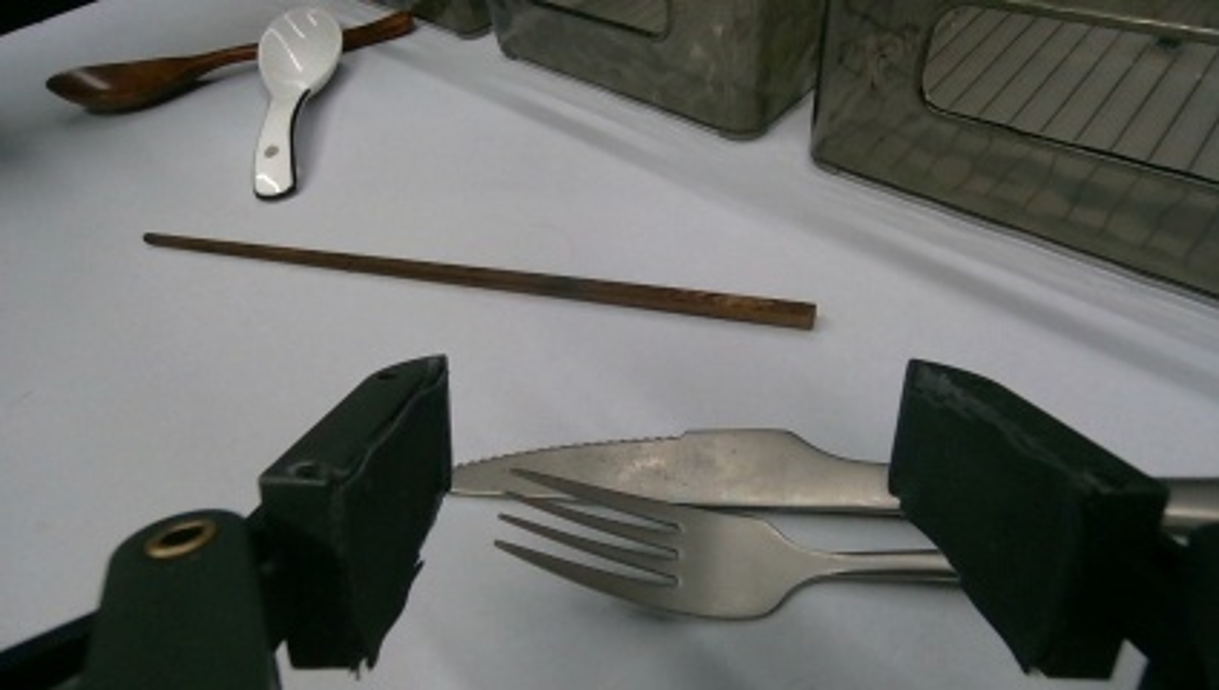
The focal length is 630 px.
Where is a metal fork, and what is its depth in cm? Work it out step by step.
Pixel: (728, 567)
Edge pixels: (714, 617), (734, 515)
Size in the image = sqrt((734 - 714)**2 + (617 - 515)**2) = 104 px
Physical size ~ 2.2 cm
Depth = focal length * physical size / size in the image = 630 * 2.2 / 104 = 13.3 cm
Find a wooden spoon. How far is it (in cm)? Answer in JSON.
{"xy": [116, 87], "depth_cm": 31.3}
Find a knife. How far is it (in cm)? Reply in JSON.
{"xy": [717, 467], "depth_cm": 14.8}
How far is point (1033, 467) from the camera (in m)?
0.068
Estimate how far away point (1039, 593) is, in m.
0.067
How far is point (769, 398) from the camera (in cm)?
15.9
